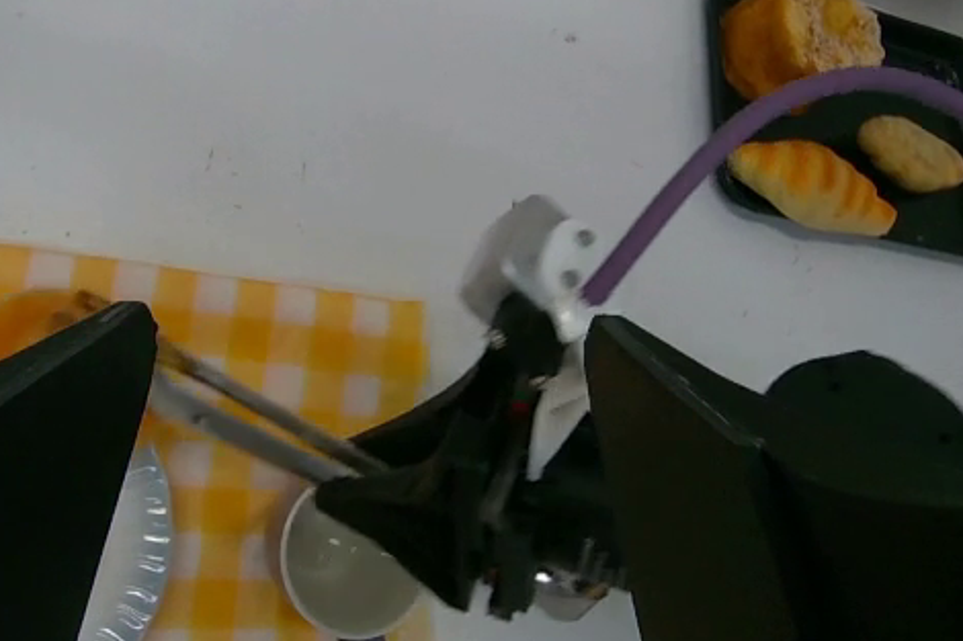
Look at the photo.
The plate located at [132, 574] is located 36 cm from the end effector's fingertips.
